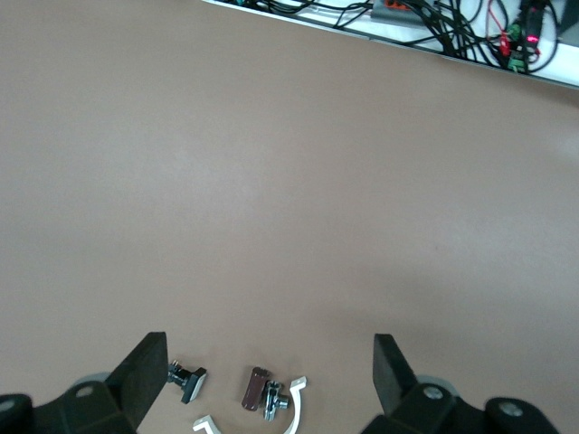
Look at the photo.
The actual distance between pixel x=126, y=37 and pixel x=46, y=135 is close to 0.21 m.
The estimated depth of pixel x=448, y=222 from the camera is 0.57 m.
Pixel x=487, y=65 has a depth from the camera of 0.57 m.
